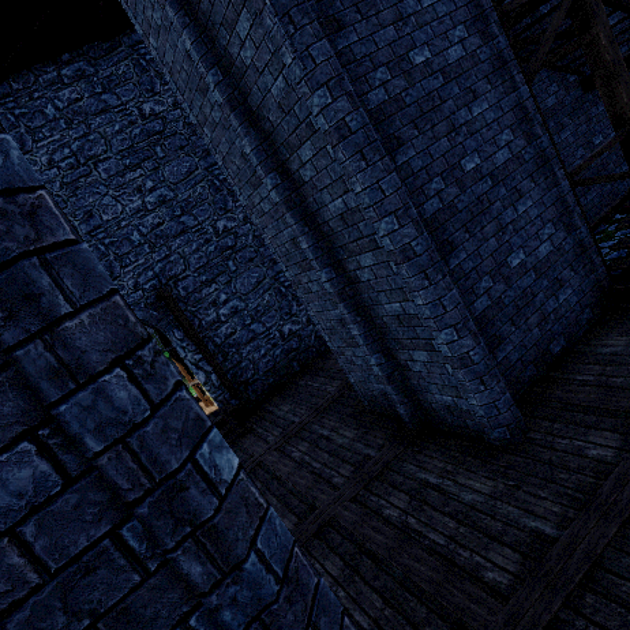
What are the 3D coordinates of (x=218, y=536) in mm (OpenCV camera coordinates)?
(-307, 703, 1329)

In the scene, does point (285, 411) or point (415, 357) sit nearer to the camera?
point (415, 357)

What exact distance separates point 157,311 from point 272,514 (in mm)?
10303

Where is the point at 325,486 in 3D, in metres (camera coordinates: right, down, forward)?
(0.14, 2.71, 6.80)

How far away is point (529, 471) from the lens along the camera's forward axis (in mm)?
5105

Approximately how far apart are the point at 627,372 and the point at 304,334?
27.2 ft

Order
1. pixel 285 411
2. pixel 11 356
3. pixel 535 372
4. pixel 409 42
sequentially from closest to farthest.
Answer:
pixel 11 356
pixel 409 42
pixel 535 372
pixel 285 411

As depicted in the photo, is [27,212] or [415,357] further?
[415,357]

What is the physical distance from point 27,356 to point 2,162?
568mm

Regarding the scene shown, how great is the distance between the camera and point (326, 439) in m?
8.20

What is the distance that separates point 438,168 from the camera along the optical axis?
5.92 metres

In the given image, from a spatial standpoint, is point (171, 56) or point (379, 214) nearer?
point (379, 214)

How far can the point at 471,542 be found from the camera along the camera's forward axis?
15.2 ft

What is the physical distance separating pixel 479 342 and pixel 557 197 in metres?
3.07

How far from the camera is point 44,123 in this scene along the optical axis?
10118mm

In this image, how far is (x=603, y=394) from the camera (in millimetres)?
5581

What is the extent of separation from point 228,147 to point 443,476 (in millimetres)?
5692

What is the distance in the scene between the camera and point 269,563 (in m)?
1.44

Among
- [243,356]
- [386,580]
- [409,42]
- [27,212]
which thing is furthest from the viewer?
[243,356]

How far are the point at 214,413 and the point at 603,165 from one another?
11.1 meters

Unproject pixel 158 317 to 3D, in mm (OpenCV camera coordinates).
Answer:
(-4064, 65, 11007)

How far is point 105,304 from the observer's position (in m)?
1.31

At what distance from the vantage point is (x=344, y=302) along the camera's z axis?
6439mm
